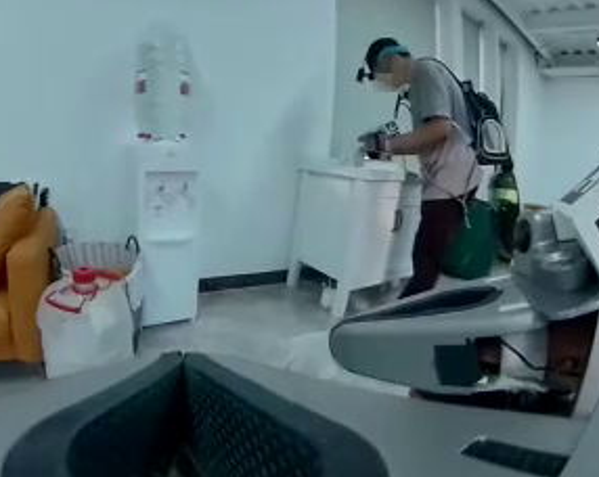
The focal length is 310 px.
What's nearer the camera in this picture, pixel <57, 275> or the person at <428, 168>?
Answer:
pixel <57, 275>
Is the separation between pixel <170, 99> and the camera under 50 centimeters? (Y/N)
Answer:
N
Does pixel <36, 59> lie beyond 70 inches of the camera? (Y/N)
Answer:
N
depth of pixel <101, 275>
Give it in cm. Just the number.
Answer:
79.2
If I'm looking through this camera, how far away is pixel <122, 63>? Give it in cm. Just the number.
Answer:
118.1
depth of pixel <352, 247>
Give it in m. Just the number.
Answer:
1.729
